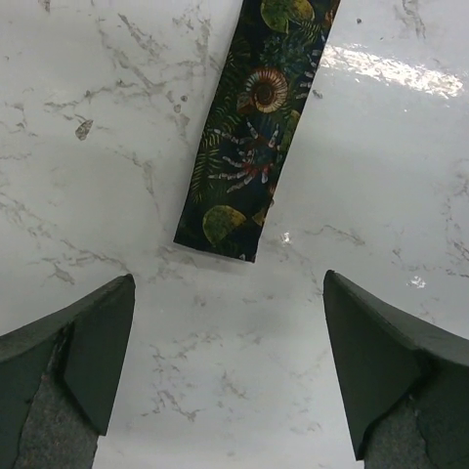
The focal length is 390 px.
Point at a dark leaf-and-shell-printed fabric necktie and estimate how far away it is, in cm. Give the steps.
Position in the image: (279, 38)
Opposite edges: (211, 106), (293, 133)
Apparent size = sqrt((293 - 211)**2 + (133 - 106)**2) = 86 px
Actual size ~ 3.7 cm
Depth = focal length * actual size / apparent size = 390 * 3.7 / 86 = 16.8 cm
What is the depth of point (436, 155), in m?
0.177
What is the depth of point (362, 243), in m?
0.185
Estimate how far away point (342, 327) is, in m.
0.125
